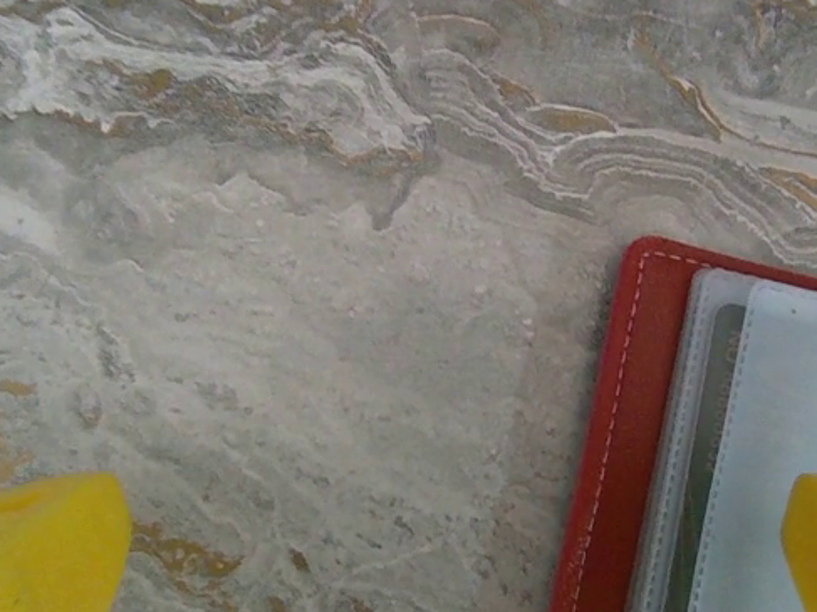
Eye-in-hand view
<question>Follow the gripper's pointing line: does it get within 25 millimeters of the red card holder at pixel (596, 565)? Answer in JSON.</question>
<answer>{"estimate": false}</answer>
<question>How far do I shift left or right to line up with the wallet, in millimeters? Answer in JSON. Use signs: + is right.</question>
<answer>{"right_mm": 56}</answer>
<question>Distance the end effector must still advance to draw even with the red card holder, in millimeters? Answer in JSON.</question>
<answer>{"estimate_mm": 15}</answer>
